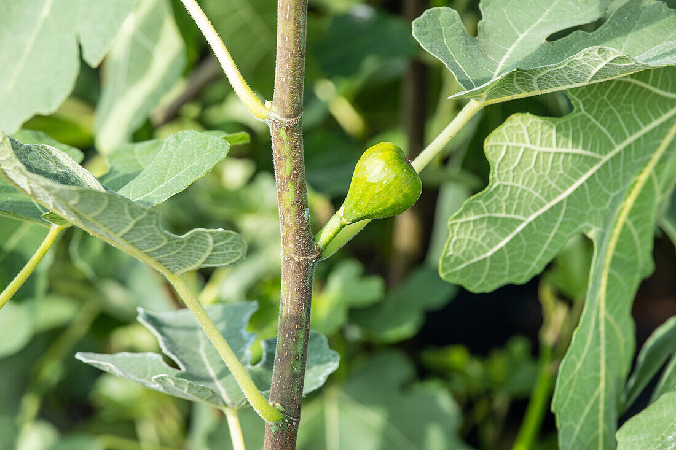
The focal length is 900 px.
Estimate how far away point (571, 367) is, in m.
0.367
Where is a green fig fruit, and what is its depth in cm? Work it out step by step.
Pixel: (381, 185)
Opposite edges: (348, 222), (405, 155)
Apparent size = √((405 - 348)² + (222 - 155)²) = 88 px
Physical size ≈ 2.9 cm
Depth = focal length × physical size / apparent size = 900 × 2.9 / 88 = 29.7 cm
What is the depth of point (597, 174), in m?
0.379
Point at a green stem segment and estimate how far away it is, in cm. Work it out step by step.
Pixel: (418, 164)
Opposite edges: (322, 250), (482, 102)
Apparent size = √((482 - 322)² + (250 - 102)²) = 218 px
Physical size ≈ 7.6 cm
Depth = focal length × physical size / apparent size = 900 × 7.6 / 218 = 31.4 cm
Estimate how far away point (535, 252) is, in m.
0.390
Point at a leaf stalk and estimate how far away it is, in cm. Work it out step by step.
Pixel: (225, 351)
Opposite edges: (168, 271), (275, 422)
Apparent size = √((275 - 168)² + (422 - 271)²) = 185 px
Physical size ≈ 6.1 cm
Depth = focal length × physical size / apparent size = 900 × 6.1 / 185 = 29.7 cm
